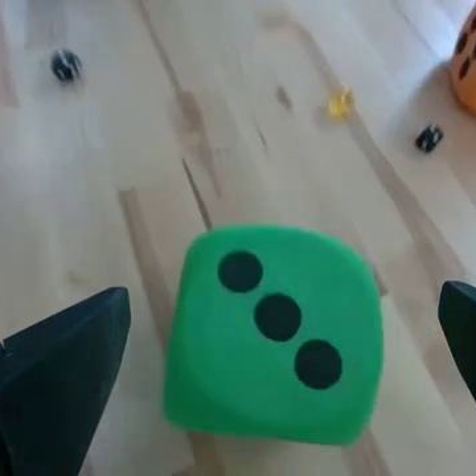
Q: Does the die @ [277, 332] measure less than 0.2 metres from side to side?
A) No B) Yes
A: B)
